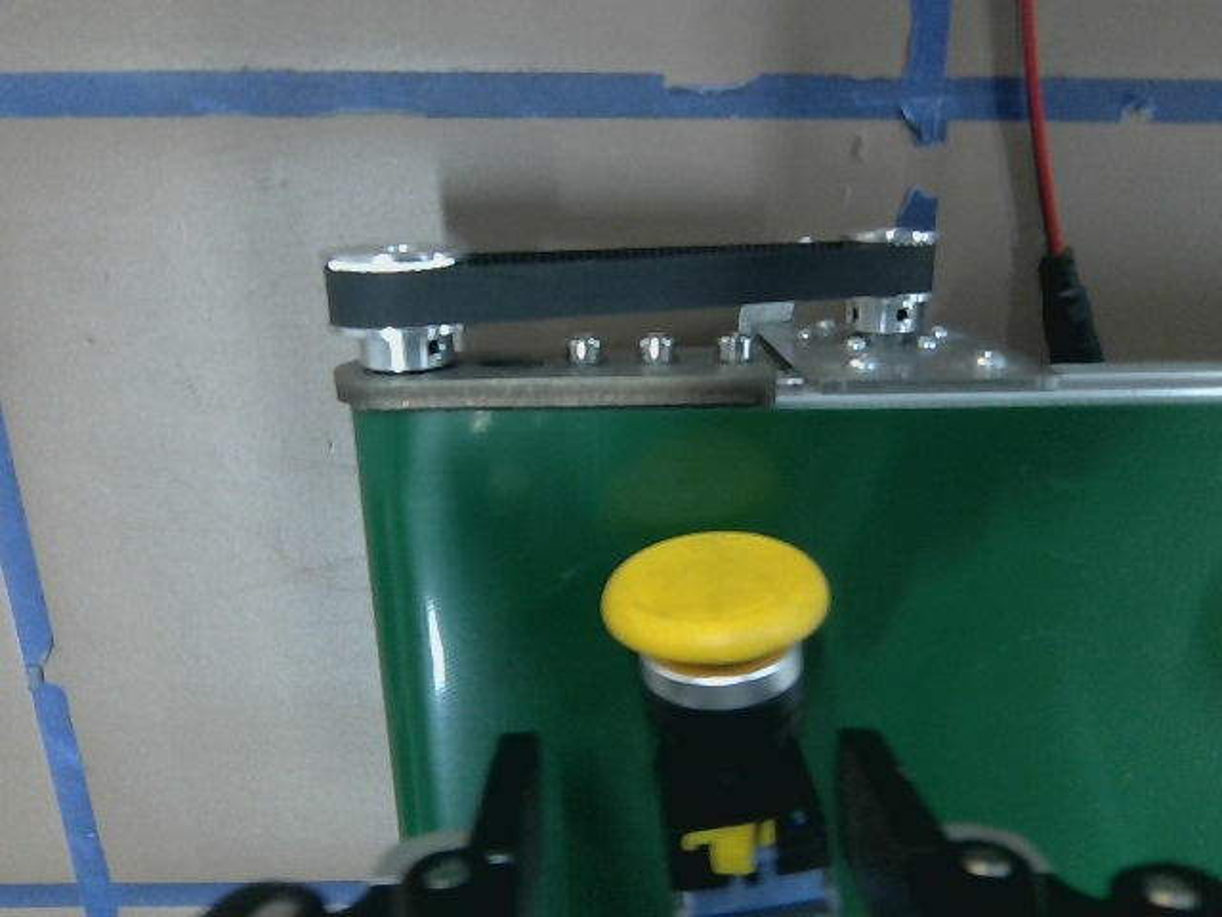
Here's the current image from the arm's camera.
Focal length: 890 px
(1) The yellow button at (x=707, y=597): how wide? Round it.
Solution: 4 centimeters
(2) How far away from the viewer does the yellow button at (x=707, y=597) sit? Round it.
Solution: 15 centimeters
